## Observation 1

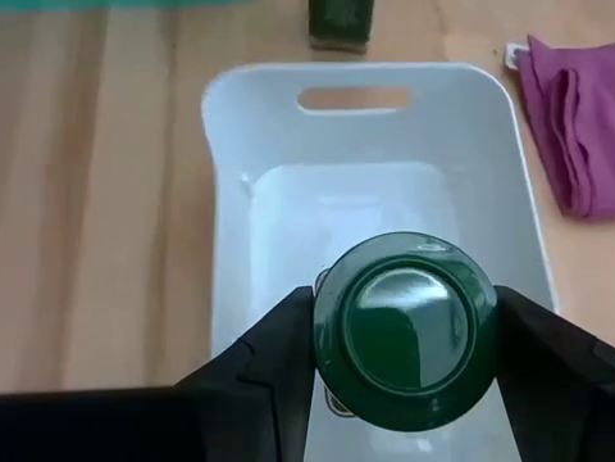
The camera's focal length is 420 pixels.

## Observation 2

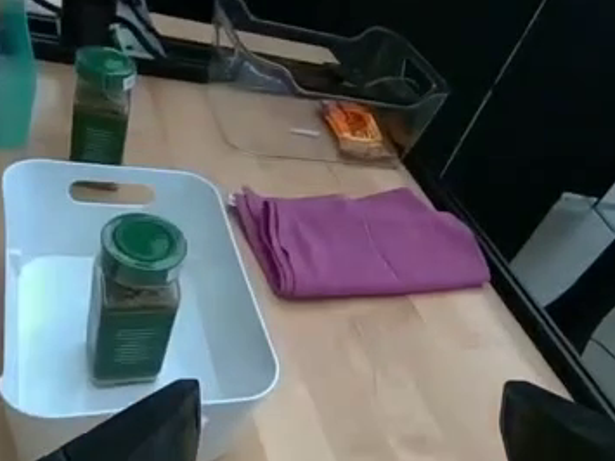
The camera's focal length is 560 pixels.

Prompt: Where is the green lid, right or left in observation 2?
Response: Left

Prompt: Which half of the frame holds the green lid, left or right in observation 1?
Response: Right

